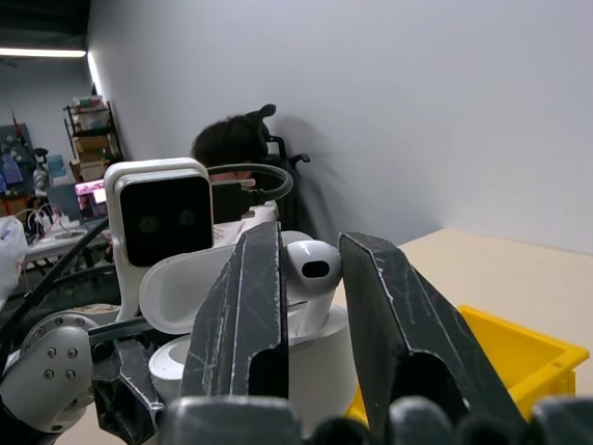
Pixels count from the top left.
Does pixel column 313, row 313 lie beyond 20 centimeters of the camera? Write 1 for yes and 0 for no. 0
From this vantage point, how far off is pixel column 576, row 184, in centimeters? I'd say 63.9 centimeters.
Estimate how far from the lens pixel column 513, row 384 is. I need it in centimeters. I'd say 35.7 centimeters.
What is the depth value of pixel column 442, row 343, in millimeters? Close to 63 millimeters.
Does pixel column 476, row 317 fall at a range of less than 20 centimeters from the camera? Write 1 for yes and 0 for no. 0
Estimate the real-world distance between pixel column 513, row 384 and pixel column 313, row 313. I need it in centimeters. Estimated: 32.5 centimeters.
